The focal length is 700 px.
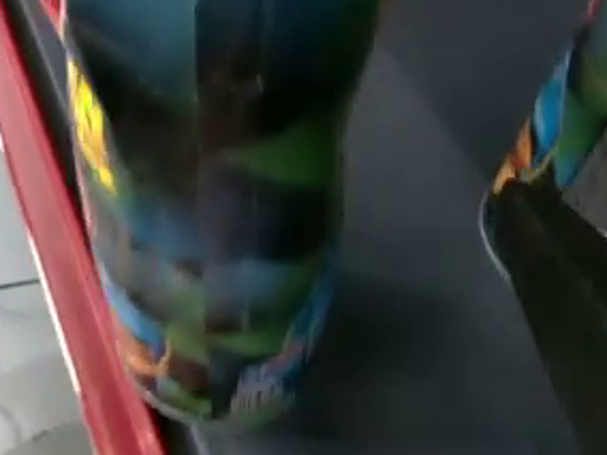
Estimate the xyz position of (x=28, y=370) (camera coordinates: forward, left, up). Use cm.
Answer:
(109.7, 44.6, -23.6)

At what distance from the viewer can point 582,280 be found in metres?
0.108

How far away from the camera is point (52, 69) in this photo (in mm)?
285

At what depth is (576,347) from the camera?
110mm

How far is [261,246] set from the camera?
0.128 m

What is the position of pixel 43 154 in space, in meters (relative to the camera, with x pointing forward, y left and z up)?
(0.265, 0.101, 0.028)

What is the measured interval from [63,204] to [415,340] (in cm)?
13.2

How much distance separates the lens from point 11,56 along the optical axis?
0.294 metres

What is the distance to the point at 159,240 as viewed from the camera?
12.5cm

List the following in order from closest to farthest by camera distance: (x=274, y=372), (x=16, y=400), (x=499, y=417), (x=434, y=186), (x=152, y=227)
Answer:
(x=152, y=227)
(x=274, y=372)
(x=499, y=417)
(x=434, y=186)
(x=16, y=400)

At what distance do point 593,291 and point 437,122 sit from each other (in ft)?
0.629

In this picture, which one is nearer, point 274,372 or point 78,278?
point 274,372

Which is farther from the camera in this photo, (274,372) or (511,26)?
(511,26)

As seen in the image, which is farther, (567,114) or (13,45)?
(13,45)

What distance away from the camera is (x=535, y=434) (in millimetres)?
217

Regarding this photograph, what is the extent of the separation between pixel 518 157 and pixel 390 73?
0.267ft

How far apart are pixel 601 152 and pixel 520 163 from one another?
1.56 inches

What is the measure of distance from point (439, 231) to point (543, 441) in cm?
7.6

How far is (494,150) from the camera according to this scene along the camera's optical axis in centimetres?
28.4

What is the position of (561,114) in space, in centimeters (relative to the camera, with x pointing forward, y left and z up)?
(21.1, -6.8, 3.1)

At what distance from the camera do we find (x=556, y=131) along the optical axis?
214 mm

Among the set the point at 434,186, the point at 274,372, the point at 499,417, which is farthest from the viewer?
the point at 434,186

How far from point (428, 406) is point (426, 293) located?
0.130 feet
